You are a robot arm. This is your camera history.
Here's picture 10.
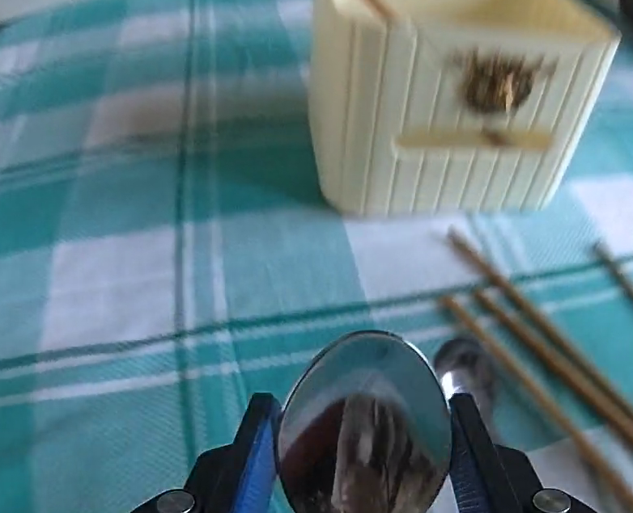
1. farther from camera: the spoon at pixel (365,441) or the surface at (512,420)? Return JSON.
{"estimate": "surface at (512,420)"}
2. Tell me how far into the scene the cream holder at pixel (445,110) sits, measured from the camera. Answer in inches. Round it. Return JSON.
{"estimate_in": 10}
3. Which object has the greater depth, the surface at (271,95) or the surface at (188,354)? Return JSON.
{"estimate": "surface at (271,95)"}
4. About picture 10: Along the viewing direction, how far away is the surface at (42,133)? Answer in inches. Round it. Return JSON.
{"estimate_in": 14}
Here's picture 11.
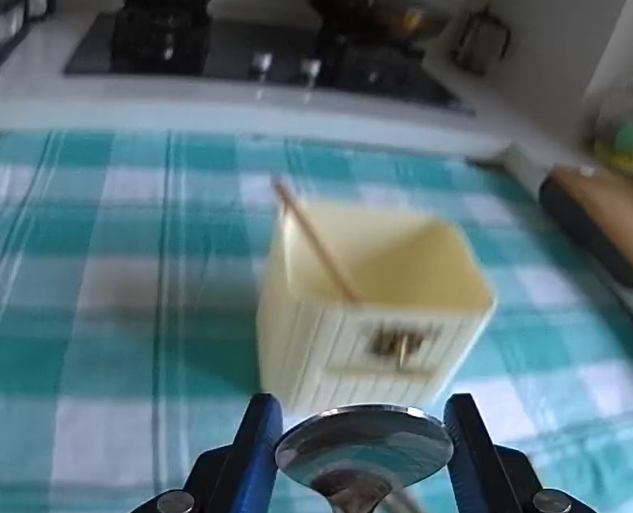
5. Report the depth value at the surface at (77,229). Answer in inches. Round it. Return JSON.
{"estimate_in": 20}
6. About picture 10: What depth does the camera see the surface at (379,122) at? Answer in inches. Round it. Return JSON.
{"estimate_in": 10}
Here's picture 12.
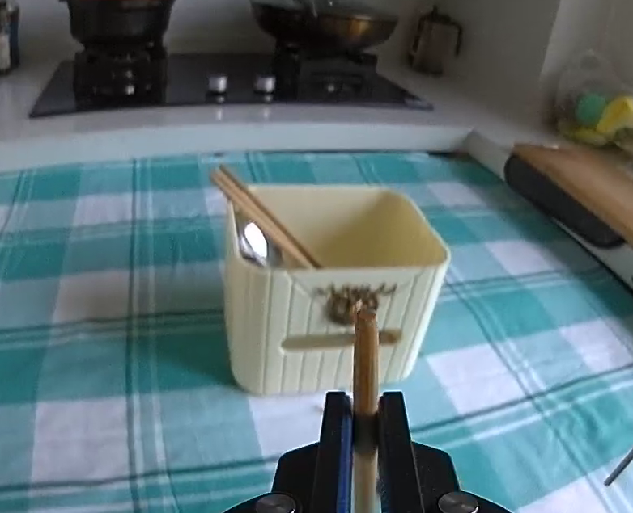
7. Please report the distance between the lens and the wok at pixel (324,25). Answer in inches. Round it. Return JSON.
{"estimate_in": 35}
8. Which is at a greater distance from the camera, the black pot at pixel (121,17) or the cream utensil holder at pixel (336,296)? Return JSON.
{"estimate": "black pot"}
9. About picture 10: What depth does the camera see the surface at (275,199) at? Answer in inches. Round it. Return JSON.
{"estimate_in": 12}
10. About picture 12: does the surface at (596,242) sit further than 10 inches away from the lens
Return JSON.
{"estimate": true}
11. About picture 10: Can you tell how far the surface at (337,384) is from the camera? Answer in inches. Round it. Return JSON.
{"estimate_in": 4}
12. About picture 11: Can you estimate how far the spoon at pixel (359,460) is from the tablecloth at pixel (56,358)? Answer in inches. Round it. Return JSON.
{"estimate_in": 14}
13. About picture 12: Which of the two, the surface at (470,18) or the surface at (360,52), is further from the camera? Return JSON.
{"estimate": "surface at (470,18)"}
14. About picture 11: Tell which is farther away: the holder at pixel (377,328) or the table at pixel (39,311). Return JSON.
{"estimate": "table"}
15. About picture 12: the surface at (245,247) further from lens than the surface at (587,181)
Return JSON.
{"estimate": false}
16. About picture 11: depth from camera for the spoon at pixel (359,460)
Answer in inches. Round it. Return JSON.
{"estimate_in": 4}
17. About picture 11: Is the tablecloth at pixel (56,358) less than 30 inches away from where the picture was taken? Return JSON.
{"estimate": true}
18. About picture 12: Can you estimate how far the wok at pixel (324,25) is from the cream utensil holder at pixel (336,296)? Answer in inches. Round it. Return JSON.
{"estimate_in": 28}
